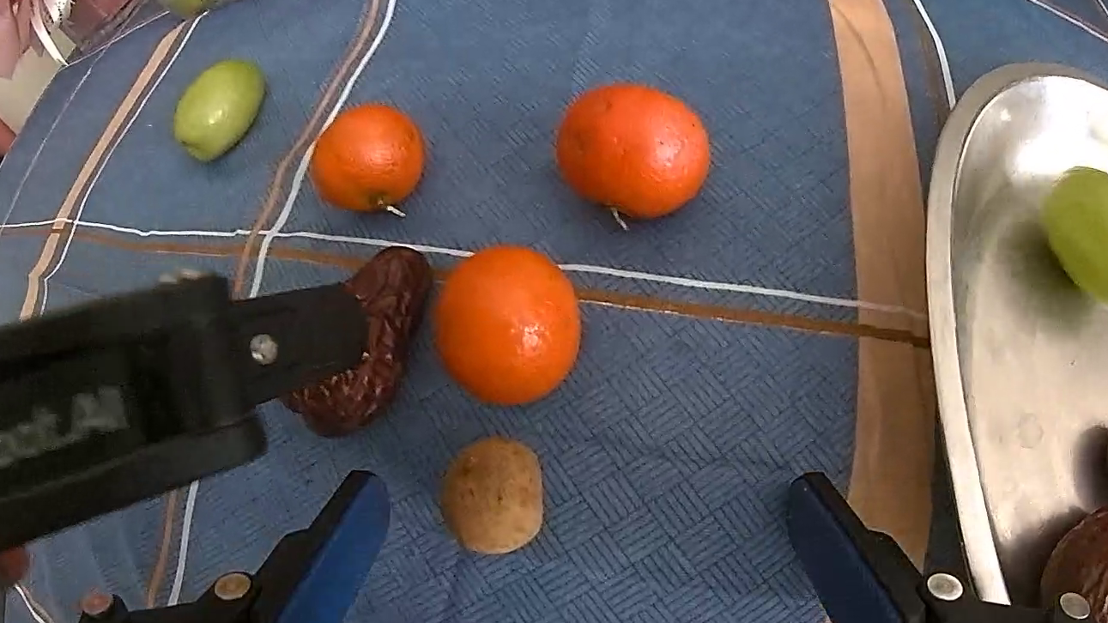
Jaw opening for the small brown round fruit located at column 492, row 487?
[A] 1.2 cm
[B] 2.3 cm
B
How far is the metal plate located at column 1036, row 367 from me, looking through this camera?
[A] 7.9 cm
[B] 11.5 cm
B
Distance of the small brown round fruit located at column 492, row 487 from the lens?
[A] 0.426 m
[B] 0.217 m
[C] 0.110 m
C
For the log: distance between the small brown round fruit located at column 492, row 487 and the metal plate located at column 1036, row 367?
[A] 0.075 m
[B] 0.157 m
B
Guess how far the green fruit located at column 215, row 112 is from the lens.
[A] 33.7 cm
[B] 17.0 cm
B
